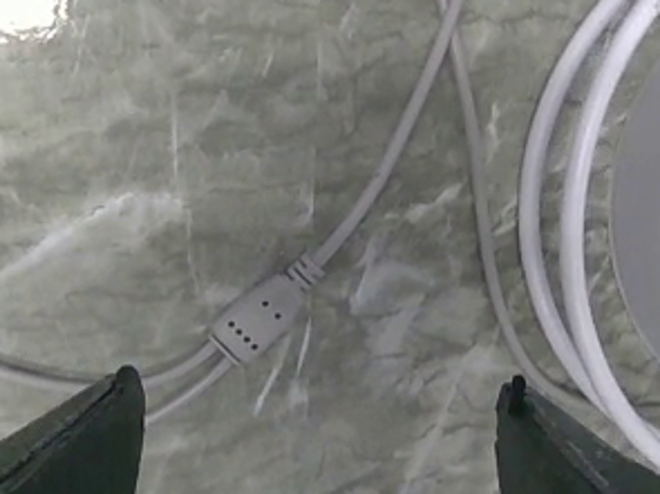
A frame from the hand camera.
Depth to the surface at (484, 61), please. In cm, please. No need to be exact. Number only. 25
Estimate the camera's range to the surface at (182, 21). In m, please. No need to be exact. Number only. 0.23
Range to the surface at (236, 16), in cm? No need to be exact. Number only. 23
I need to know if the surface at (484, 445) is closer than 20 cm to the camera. No
